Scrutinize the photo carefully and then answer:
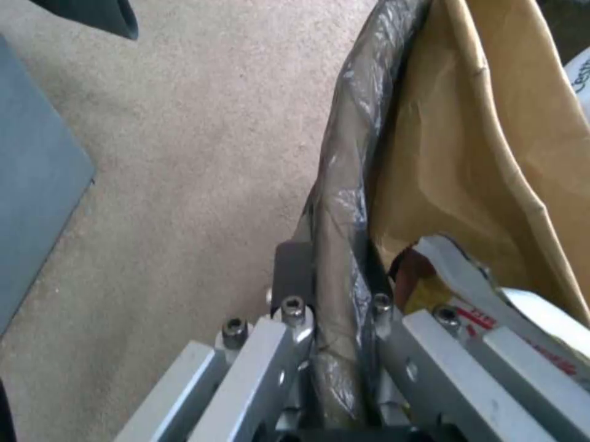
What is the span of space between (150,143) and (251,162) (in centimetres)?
13.2

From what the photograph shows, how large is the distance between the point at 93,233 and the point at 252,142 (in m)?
0.211

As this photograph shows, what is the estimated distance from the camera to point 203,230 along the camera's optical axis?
37.5 cm

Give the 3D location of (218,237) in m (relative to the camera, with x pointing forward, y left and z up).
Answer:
(0.375, 0.095, -0.013)

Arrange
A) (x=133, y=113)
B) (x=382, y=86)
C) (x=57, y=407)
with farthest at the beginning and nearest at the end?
(x=133, y=113), (x=57, y=407), (x=382, y=86)

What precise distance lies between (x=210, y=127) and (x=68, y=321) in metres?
0.239

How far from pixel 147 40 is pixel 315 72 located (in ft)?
0.815

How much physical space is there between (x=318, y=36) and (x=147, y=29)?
0.841 ft

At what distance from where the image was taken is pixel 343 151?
128 millimetres

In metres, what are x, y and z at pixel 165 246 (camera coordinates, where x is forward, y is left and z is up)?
(0.363, 0.156, -0.021)

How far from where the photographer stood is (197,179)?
391 millimetres

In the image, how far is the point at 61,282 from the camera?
0.338 m

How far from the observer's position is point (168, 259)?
1.180 feet

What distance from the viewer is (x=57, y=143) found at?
30.5cm

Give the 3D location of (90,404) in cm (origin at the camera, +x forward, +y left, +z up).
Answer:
(31.1, 21.3, -14.1)

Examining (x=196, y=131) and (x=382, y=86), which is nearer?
(x=382, y=86)

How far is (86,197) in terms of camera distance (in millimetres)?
366

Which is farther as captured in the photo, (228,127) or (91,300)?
(228,127)

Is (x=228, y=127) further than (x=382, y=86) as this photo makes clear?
Yes

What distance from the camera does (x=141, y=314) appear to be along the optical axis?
340 mm

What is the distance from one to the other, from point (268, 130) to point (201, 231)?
0.139 m

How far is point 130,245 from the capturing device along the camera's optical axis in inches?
14.09

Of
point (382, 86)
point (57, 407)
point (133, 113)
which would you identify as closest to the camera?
point (382, 86)
